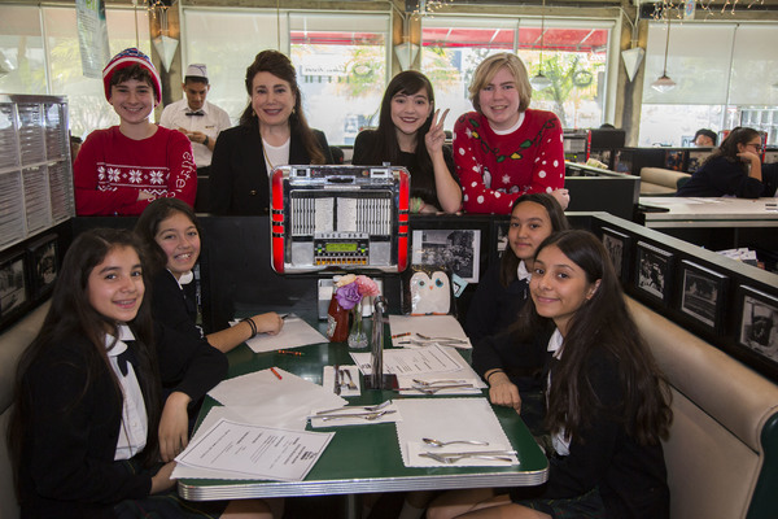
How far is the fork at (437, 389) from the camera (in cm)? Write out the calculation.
Edge pixels: (398, 392), (477, 389)
Actual size ≈ 23.0 cm
Size in the image = sqrt((477 - 398)^2 + (392 - 389)^2) = 79 px
Focal length ≈ 630 px
Depth = focal length * actual size / size in the image = 630 * 23.0 / 79 = 183.4 cm
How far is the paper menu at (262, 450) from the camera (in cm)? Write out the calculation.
Edge pixels: (184, 450), (323, 453)
Actual size ≈ 32.5 cm
Size in the image = sqrt((323 - 184)^2 + (453 - 450)^2) = 139 px
Depth = focal length * actual size / size in the image = 630 * 32.5 / 139 = 147.3 cm
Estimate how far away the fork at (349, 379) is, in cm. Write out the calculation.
Edge pixels: (342, 367), (352, 389)
Actual size ≈ 7.5 cm
Size in the image = sqrt((352 - 342)^2 + (389 - 367)^2) = 24 px
Depth = focal length * actual size / size in the image = 630 * 7.5 / 24 = 196.9 cm
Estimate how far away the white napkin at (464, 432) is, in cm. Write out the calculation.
Edge pixels: (397, 437), (507, 436)
Actual size ≈ 28.3 cm
Size in the image = sqrt((507 - 397)^2 + (437 - 436)^2) = 110 px
Depth = focal length * actual size / size in the image = 630 * 28.3 / 110 = 162.1 cm
